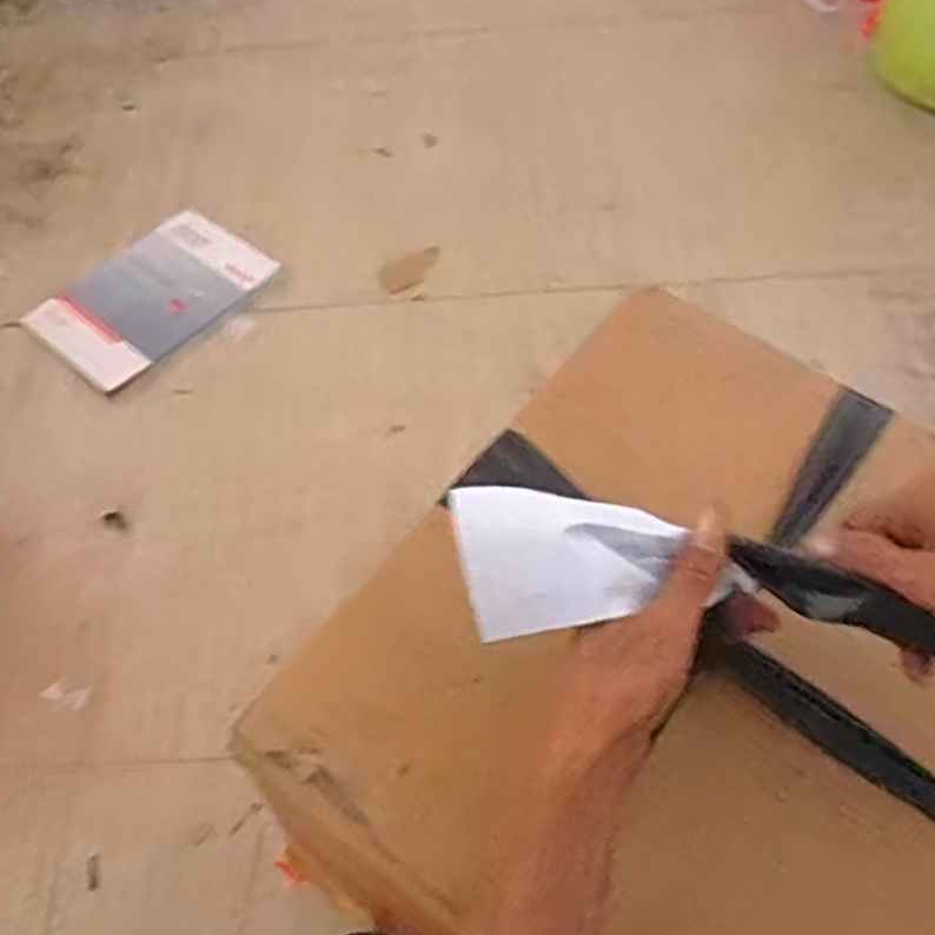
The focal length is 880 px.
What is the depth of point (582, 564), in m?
0.40
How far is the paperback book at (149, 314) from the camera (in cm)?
110.9
